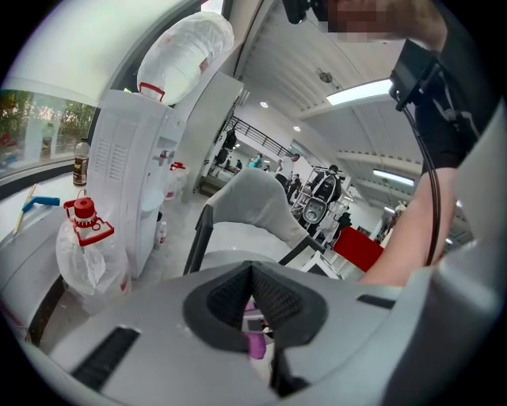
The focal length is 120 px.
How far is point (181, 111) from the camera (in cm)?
113.3
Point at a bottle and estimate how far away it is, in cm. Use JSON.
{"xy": [161, 233], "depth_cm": 70.9}
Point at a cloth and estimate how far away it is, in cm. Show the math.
Location: (254, 199)
Edge pixels: (255, 225), (271, 176)
Size in the image = √((271 - 255)² + (225 - 176)²) = 52 px
True size ≈ 26.5 cm
Depth = focal length × true size / size in the image = 120 × 26.5 / 52 = 61.2 cm
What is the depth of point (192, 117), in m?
1.210
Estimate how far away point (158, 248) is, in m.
0.728
